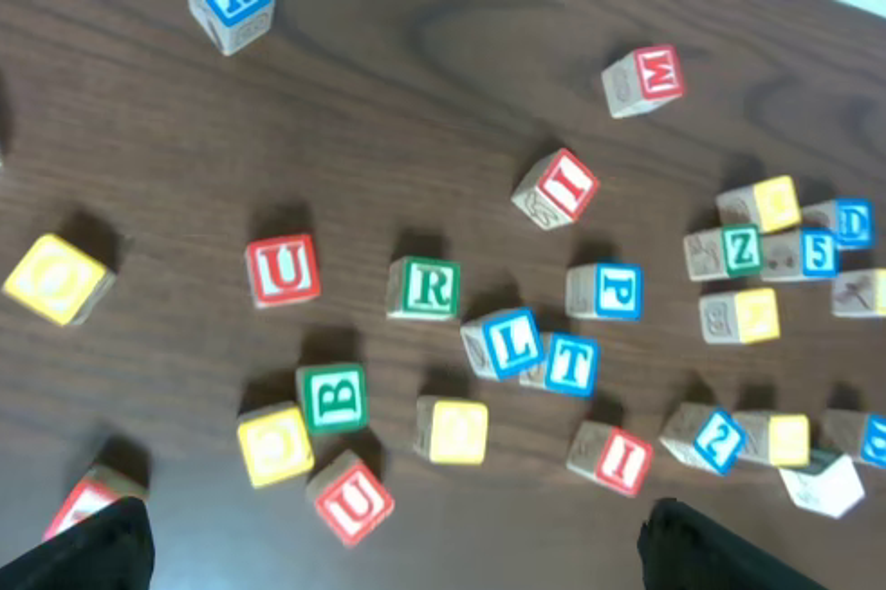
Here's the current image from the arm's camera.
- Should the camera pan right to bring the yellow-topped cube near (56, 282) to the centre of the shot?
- no
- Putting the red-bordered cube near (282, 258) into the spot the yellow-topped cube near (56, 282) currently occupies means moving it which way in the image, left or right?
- left
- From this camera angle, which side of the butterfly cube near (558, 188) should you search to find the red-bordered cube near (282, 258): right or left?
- left
